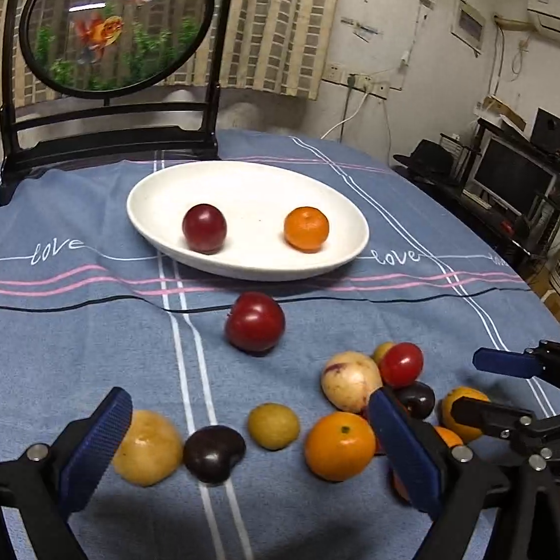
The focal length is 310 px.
Would the yellow fruit @ (150, 454) have to move rightward in the picture to reach its centre?
Answer:
yes
If the orange @ (307, 229) is handed over to where the red plum @ (203, 227) sits, which way does it travel in the image, left or right?
Answer:
left
An instruction says 'move ___ from the orange @ (307, 229) to reach the dark plum @ (212, 452)' in the camera's view. Which word would make it wrong, left or right?
Answer:
right
Measuring horizontal pixel position from the image's left edge, is the lone plum @ (255, 322) nearer to that edge than the yellow fruit @ (150, 454)?
Answer:
no
With one ping from a sonar on the camera, would it pick up the echo off the red plum @ (203, 227) before the one off the dark plum @ (212, 452)?
Answer:
no
